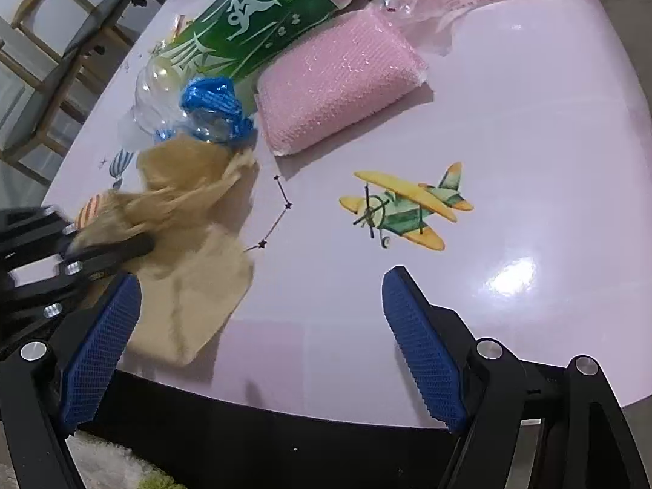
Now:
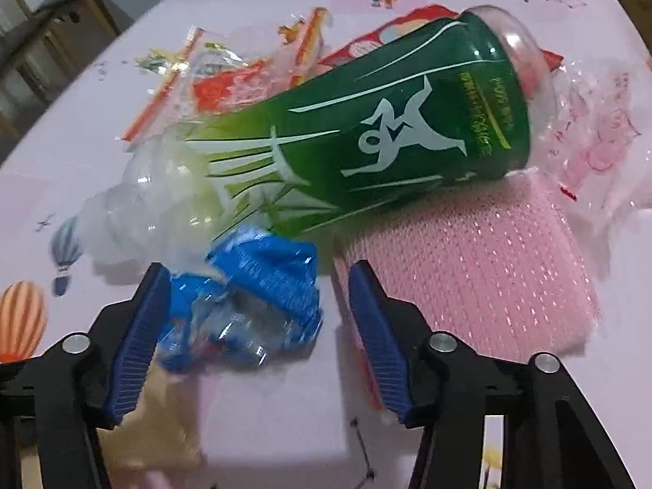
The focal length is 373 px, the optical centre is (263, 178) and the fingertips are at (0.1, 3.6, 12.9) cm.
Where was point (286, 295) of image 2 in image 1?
[218, 102]
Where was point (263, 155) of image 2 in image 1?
[191, 45]
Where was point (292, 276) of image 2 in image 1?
[218, 93]
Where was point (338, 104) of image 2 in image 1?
[218, 9]
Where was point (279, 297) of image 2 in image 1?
[214, 104]
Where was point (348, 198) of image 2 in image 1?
[239, 52]
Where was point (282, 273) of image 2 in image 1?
[212, 92]
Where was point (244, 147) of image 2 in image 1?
[183, 46]
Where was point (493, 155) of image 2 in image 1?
out of view
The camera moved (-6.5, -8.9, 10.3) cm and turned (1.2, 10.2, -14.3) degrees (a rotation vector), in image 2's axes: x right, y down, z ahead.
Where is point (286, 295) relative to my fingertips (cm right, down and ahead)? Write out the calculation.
In image 1: (218, 102)
Lens distortion: small
Without the rotation = (218, 102) rotated by (-1.2, -10.2, 14.3) degrees = (170, 90)
Parallax in y = 90 − 295 = -205 px
Pixels from centre = 90 − 178 = -88 px
Depth = (focal length × move down − pixels from centre × move ahead) ÷ parallax = (373 × (-8.9) − (-88) × 10.3) ÷ (-205) = (-3319.7 − (-906.4)) ÷ (-205) = -2413.3 ÷ (-205) = 11.8 cm
Right of the camera ≈ 0.8 cm
Down from the camera ≈ 3.9 cm
From the fingertips = (right, down, depth) − fingertips = (0.8, 3.9, 11.8) − (0.1, 3.6, 12.9) = (0.7, 0.3, -1.1) cm
Would the fingertips close on that exact spot? yes
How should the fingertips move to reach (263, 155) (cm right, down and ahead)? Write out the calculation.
In image 1: (191, 45)
Lens distortion: too large to triangulate
Depth by eye ≈ 13.3 cm
Right of the camera = (x − centre x) × depth ÷ focal length = (263 − 263) × 13.3 ÷ 373 = 0.0 cm
Down from the camera = (y − centre y) × depth ÷ focal length = (155 − 178) × 13.3 ÷ 373 = -0.8 cm
From the fingertips = (right, down, depth) − fingertips = (0.0, -0.8, 13.3) − (0.1, 3.6, 12.9) = (-0.1, -4.4, 0.4) cm
Would the fingertips close on that exact spot? no
